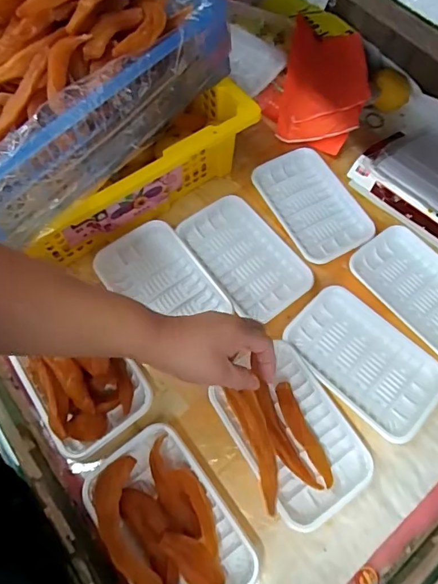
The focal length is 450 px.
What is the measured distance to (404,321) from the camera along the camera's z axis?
523mm

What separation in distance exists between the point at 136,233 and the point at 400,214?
0.36 metres

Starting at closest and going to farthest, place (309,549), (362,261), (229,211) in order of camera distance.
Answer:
(309,549) → (362,261) → (229,211)

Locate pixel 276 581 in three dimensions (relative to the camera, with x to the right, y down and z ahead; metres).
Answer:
(0.057, 0.275, 0.439)

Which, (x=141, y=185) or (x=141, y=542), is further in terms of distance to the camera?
(x=141, y=185)

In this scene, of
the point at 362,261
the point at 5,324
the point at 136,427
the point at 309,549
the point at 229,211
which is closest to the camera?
the point at 5,324

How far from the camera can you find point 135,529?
0.46m

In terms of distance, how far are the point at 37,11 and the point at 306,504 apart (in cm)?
60.4

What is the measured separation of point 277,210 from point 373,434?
314mm

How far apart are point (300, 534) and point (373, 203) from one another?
16.66 inches

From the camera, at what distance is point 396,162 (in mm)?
584

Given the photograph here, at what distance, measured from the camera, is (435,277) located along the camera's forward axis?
54.7cm

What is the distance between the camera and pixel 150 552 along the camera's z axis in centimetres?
44.6

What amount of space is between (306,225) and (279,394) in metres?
0.24

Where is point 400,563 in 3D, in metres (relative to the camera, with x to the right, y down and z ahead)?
(0.180, 0.266, 0.436)

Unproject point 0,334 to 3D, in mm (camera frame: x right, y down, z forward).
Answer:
(-156, 30, 348)

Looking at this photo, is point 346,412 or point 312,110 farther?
point 312,110

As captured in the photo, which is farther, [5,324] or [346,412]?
[346,412]

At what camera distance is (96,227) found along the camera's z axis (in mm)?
591

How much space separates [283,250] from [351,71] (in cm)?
28.1

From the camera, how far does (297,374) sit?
513 mm

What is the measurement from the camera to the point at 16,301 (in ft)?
1.12

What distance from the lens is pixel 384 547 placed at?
0.44 m
